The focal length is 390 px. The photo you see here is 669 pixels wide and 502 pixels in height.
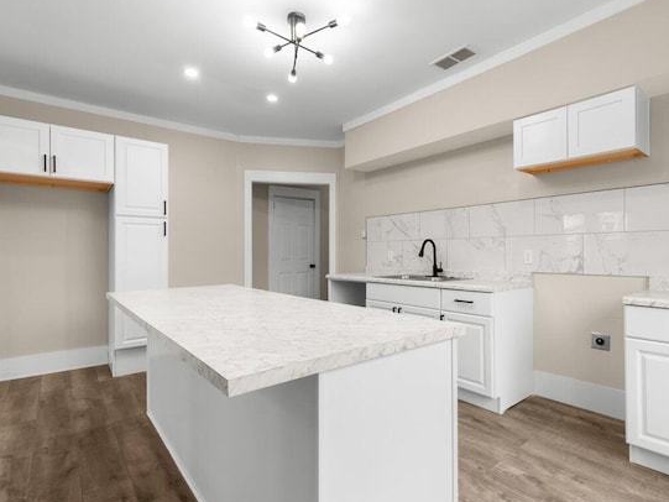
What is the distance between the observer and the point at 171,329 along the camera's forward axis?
1.24 metres

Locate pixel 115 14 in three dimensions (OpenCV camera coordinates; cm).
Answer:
(-132, -144, 241)

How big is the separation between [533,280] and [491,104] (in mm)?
1381

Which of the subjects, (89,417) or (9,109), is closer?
(89,417)

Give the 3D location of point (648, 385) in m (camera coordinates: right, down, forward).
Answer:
(1.56, 0.66, 1.84)

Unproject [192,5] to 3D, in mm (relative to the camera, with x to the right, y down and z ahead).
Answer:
(-827, -1437, 2297)

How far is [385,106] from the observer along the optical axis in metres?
3.77

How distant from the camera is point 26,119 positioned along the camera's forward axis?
3577 millimetres

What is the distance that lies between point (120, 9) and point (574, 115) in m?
2.84

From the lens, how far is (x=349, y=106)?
3.84 metres

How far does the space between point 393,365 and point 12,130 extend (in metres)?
3.61

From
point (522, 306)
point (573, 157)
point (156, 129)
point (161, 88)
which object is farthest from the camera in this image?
point (156, 129)

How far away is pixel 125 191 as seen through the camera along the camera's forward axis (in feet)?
11.9

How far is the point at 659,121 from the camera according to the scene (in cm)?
228

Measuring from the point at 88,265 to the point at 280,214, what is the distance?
254 cm

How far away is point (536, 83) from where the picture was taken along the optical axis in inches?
100

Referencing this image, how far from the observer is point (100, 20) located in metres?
2.48

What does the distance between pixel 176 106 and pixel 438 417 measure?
384 centimetres

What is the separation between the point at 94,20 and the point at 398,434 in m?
2.93

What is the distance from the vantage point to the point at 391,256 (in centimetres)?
421

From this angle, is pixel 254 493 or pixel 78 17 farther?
pixel 78 17

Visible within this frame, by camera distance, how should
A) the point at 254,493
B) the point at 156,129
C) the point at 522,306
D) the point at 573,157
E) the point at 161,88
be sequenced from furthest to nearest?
the point at 156,129
the point at 161,88
the point at 522,306
the point at 573,157
the point at 254,493

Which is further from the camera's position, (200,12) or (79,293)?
(79,293)
